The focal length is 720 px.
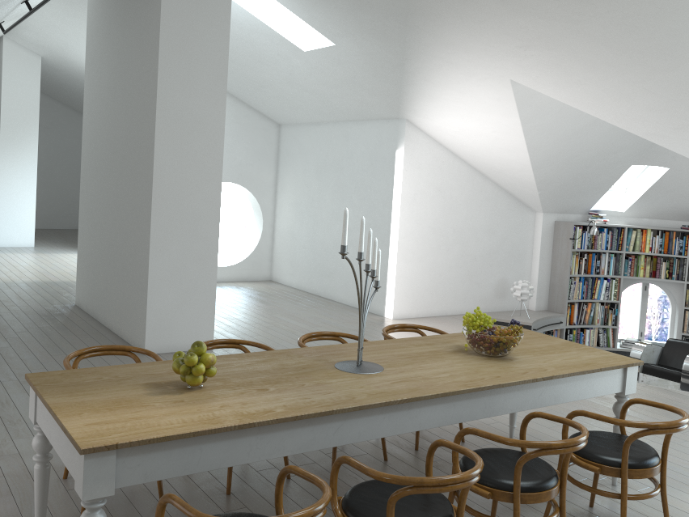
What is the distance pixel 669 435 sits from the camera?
3.77 m

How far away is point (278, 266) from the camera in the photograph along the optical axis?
39.2 ft

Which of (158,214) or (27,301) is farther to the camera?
(27,301)

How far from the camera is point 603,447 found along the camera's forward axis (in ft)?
12.4

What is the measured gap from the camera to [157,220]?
268 inches

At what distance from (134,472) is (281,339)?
17.0ft

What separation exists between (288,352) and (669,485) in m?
2.59

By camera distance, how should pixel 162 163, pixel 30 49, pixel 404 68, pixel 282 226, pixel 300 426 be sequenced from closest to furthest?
pixel 300 426 → pixel 162 163 → pixel 404 68 → pixel 282 226 → pixel 30 49

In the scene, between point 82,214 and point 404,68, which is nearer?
point 404,68

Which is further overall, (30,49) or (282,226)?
(30,49)

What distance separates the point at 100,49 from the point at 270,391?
622 centimetres

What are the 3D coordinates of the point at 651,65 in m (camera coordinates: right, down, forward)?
(2.47, -1.55, 5.68)

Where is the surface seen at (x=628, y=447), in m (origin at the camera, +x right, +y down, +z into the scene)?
(1.40, 0.93, 3.56)

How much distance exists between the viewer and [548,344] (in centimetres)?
475

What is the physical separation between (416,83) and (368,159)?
6.75 ft

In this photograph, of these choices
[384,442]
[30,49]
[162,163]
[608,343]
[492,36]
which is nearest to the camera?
[384,442]

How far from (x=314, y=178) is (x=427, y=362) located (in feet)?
23.6

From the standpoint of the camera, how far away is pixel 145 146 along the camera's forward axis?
6891mm

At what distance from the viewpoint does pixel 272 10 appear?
805 centimetres

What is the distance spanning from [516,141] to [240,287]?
16.3 ft

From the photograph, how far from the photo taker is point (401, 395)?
135 inches

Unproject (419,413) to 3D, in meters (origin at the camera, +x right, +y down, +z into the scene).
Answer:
(0.36, 0.75, 3.49)

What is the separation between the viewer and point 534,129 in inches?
316
